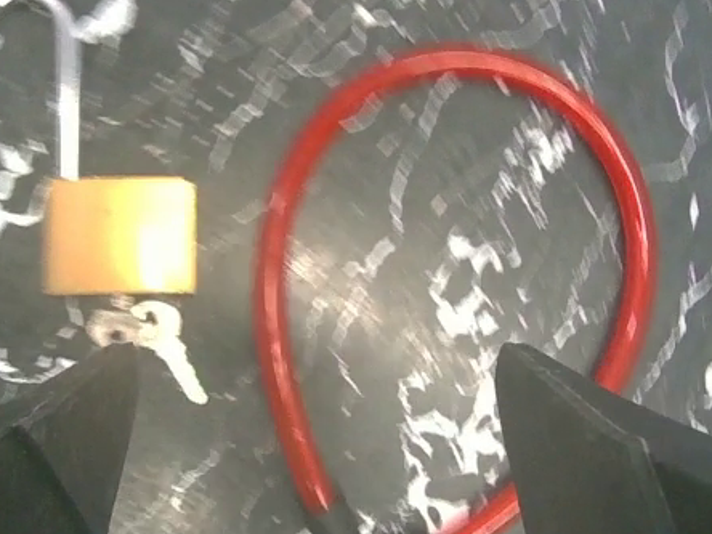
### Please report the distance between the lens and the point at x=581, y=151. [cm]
30.9 centimeters

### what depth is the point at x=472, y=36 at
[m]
0.306 meters

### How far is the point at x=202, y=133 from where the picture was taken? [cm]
28.6 centimeters

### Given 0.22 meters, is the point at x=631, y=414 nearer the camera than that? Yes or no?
yes

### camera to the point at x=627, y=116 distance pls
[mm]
314 millimeters

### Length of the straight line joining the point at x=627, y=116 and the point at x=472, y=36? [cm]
7.8 centimeters

